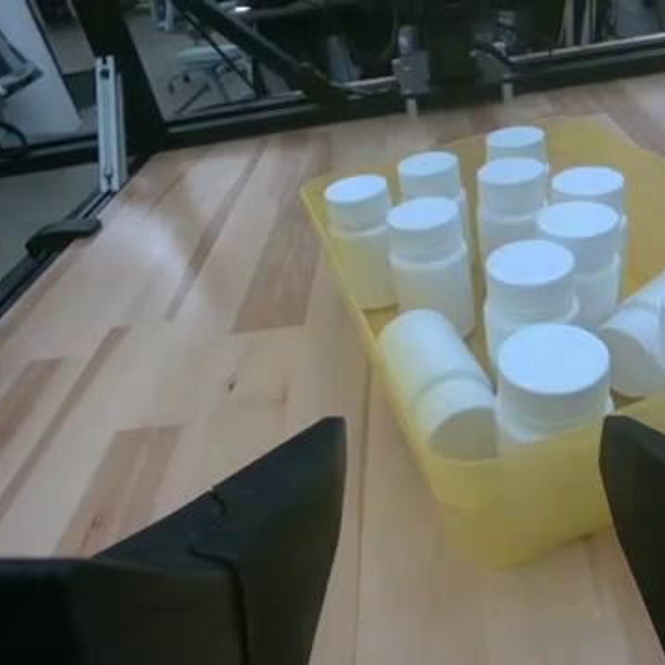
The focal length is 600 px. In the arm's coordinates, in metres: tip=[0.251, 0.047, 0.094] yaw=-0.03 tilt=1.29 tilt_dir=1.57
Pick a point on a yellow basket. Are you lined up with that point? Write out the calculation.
Yellow basket: pixel (519, 499)
Going straight down, the gripper lands: below the image
Gap right in the image ≈ 0.013 m
Gap up in the image ≈ 0.045 m
Image right, in the arm's axes = (cos(yaw), sin(yaw)) = (cos(-0.03), sin(-0.03)) = (1.000, -0.030)
Image up, in the arm's axes = (-sin(yaw), cos(yaw)) = (0.030, 1.000)
Move = gap right × image right + gap up × image up = 0.013 × (1.000, -0.030) + 0.045 × (0.030, 1.000) = (0.014, 0.045) m
New position = tip + move = (0.251, 0.047) + (0.014, 0.045) = (0.265, 0.092) m
Length of the move = √(0.014² + 0.045²) = 0.047 m
Lined up (within 0.02 m)? 0.047 ≥ 0.02, so no
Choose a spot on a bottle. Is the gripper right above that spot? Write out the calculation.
Bottle: pixel (429, 252)
Going straight down, the gripper lands: below the image
Gap right in the image ≈ -0.012 m
Gap up in the image ≈ 0.180 m
Image right, in the arm's axes = (cos(yaw), sin(yaw)) = (cos(-0.03), sin(-0.03)) = (1.000, -0.030)
Image up, in the arm's axes = (-sin(yaw), cos(yaw)) = (0.030, 1.000)
Move = gap right × image right + gap up × image up = -0.012 × (1.000, -0.030) + 0.180 × (0.030, 1.000) = (-0.007, 0.180) m
New position = tip + move = (0.251, 0.047) + (-0.007, 0.180) = (0.244, 0.227) m
Length of the move = √((-0.007)² + 0.180²) = 0.180 m
Lined up (within 0.02 m)? 0.180 ≥ 0.02, so no
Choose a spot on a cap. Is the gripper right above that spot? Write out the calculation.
Cap: pixel (355, 194)
Going straight down, the gripper lands: below the image
Gap right in the image ≈ -0.051 m
Gap up in the image ≈ 0.232 m
Image right, in the arm's axes = (cos(yaw), sin(yaw)) = (cos(-0.03), sin(-0.03)) = (1.000, -0.030)
Image up, in the arm's axes = (-sin(yaw), cos(yaw)) = (0.030, 1.000)
Move = gap right × image right + gap up × image up = -0.051 × (1.000, -0.030) + 0.232 × (0.030, 1.000) = (-0.044, 0.234) m
New position = tip + move = (0.251, 0.047) + (-0.044, 0.234) = (0.207, 0.281) m
Length of the move = √((-0.044)² + 0.234²) = 0.238 m
Lined up (within 0.02 m)? 0.238 ≥ 0.02, so no
